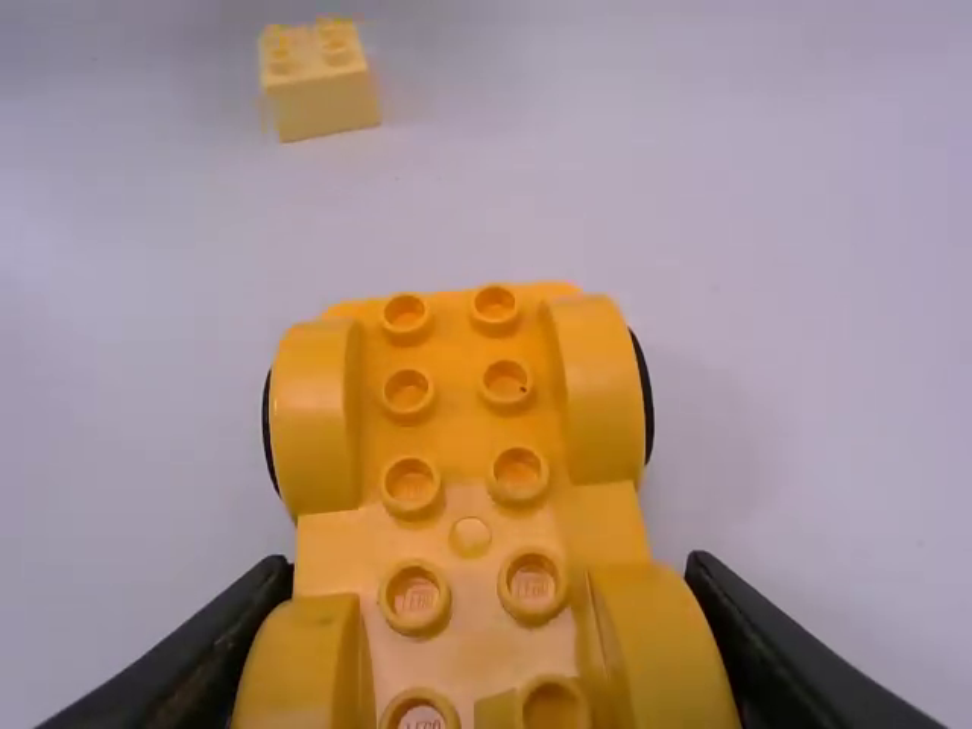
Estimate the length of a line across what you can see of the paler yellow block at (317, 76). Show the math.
Real span: about 3.1 cm
Opposite edges: (261, 87), (367, 67)
Span in the image = sqrt((367 - 261)^2 + (87 - 67)^2) = 108 px
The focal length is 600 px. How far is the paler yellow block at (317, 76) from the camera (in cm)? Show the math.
Depth = focal length * real span / span in the image = 600 * 3.1 / 108 = 17.2 cm
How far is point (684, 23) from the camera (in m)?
0.223
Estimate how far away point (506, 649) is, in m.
0.077
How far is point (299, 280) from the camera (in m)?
0.151
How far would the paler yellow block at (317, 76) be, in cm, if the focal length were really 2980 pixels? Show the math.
Depth = focal length * real span / span in the image = 2980 * 3.1 / 108 = 85.5 cm
